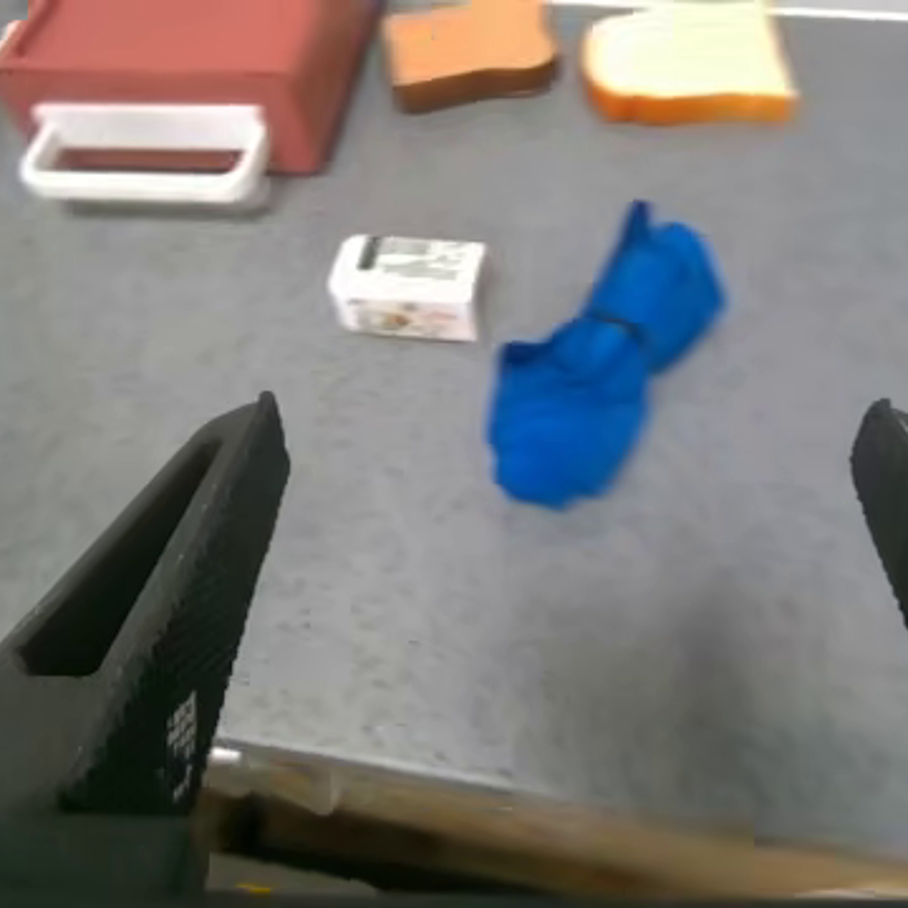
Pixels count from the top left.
With 12 o'clock as straight ahead, which is closer to the direction of the white handle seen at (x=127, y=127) for a viewer at the camera looking where it looks: 3 o'clock or 9 o'clock?
A. 9 o'clock
B. 3 o'clock
A. 9 o'clock
For someone facing the lens head-on, which arm, right or left, would have to reach across their body to touch the white handle?
A. right
B. left
B. left
